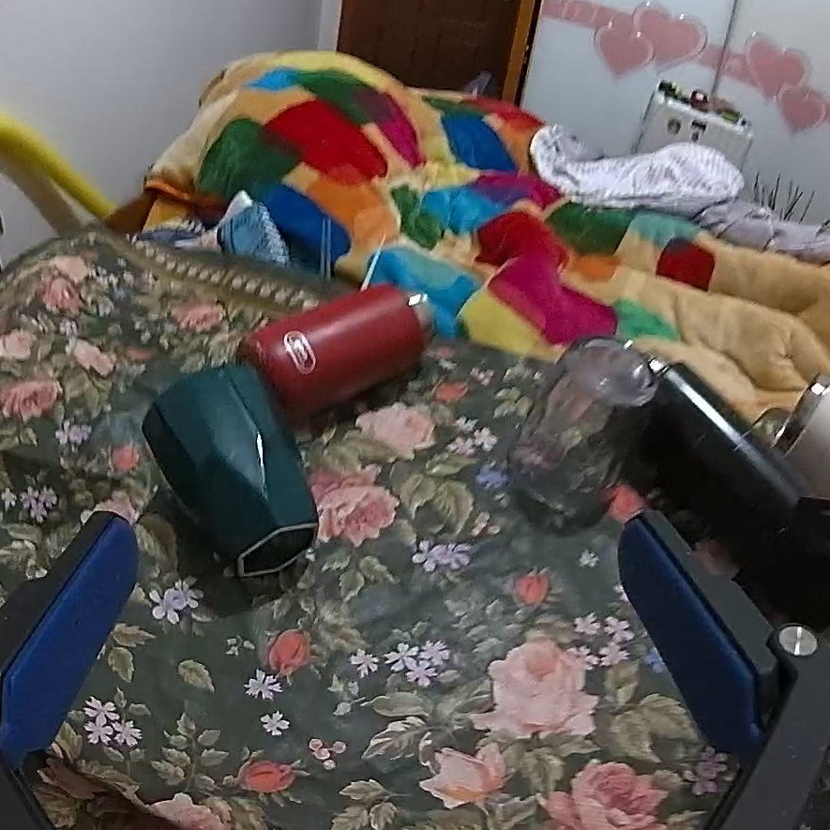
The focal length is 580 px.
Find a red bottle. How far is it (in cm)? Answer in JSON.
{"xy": [336, 351], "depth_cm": 32.8}
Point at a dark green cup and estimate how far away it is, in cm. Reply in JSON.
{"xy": [233, 477], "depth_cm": 24.1}
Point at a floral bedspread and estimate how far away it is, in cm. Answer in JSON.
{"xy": [378, 688], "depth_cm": 22.5}
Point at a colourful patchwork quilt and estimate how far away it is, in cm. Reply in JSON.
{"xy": [472, 201], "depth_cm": 82.2}
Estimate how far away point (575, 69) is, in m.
1.835
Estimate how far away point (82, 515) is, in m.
0.314
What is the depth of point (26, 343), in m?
0.404
